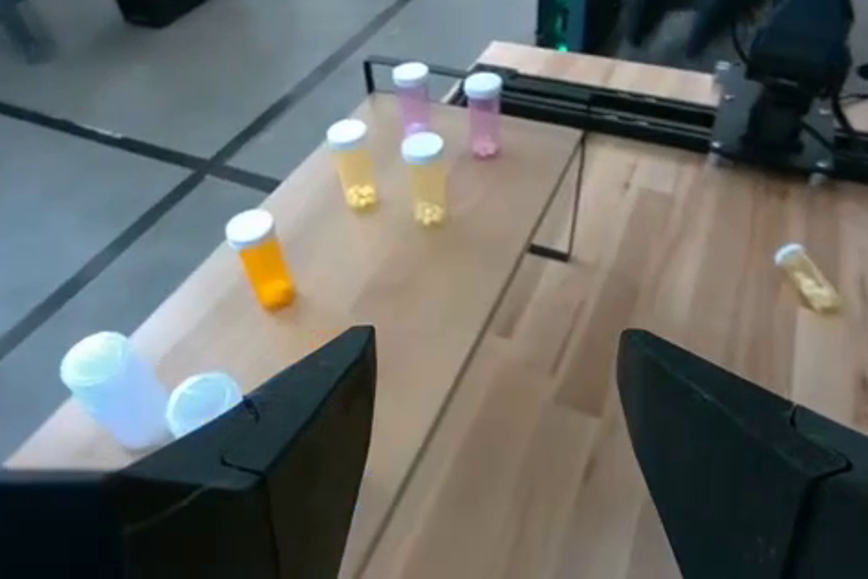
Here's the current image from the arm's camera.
1. Placing cropped thumbnails of the pink bottle at 484,83 and the white cap at 207,393 side by side in their original left-to-right order, which would be at the left end, the pink bottle at 484,83 or the white cap at 207,393?
The white cap
2. Would nudging the white cap at 207,393 a little to the right in the camera's view make the gap between the white cap at 207,393 and the gripper larger or smaller?
Smaller
3. If you extend the line from the pink bottle at 484,83 through the yellow bottle at 253,239 beyond the yellow bottle at 253,239, does it keep heading left or right horizontally?
Left
4. If the image is covered over from the bottom upward, is the pink bottle at 484,83 hidden before the white cap at 207,393?
No
